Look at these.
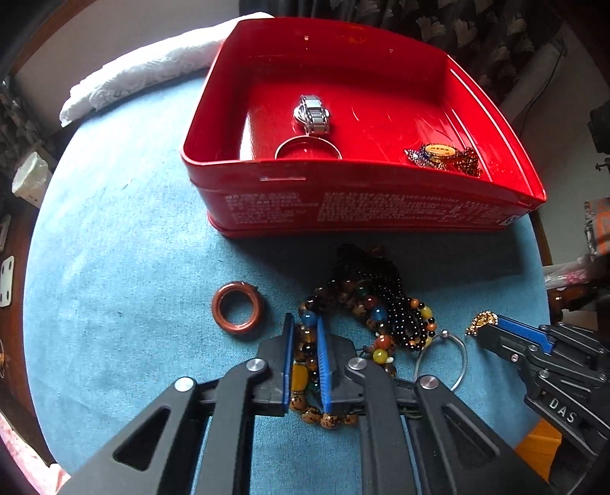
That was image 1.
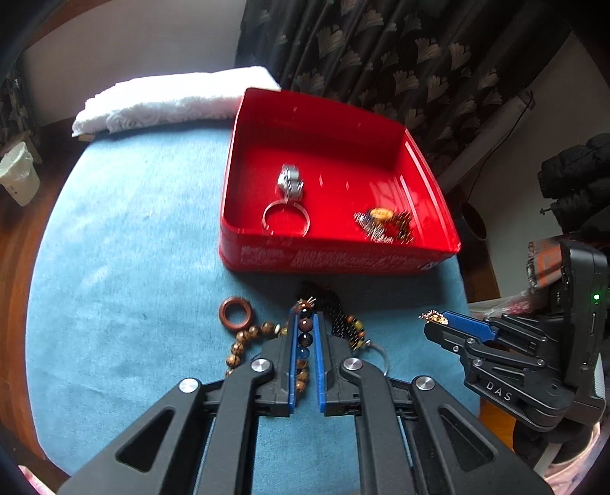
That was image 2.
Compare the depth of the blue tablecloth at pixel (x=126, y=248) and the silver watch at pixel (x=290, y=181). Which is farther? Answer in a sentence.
The silver watch lies farther out.
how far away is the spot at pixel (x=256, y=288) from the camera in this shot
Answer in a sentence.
The depth is 0.211 meters.
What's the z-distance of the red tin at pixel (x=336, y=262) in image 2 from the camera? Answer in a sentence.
That's 0.211 meters.
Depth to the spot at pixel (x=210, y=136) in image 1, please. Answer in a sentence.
The camera is 0.113 meters from the spot at pixel (x=210, y=136) in image 1.
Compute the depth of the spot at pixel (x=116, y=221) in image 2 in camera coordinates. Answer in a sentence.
I'd estimate 0.188 meters.
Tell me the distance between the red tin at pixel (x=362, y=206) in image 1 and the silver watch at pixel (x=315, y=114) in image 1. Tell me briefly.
Looks like 0.100 meters.
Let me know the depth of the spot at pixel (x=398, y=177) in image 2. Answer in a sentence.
The camera is 0.340 meters from the spot at pixel (x=398, y=177) in image 2.
